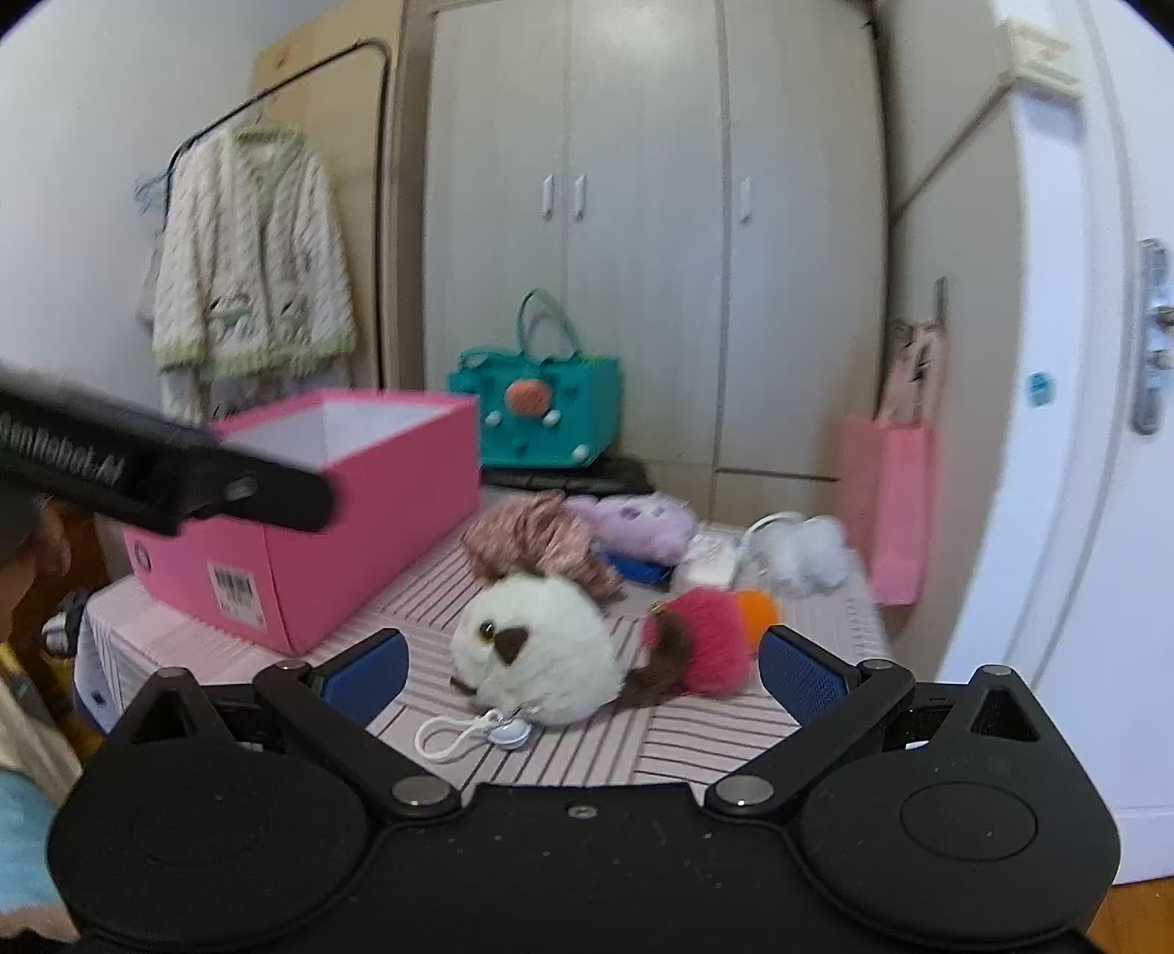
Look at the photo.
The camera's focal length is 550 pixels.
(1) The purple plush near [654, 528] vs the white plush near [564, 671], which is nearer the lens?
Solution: white plush
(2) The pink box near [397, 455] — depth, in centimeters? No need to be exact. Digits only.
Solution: 39
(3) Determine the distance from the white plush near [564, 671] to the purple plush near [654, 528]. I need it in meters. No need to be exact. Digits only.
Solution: 0.17
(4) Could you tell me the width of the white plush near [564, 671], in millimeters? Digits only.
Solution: 79
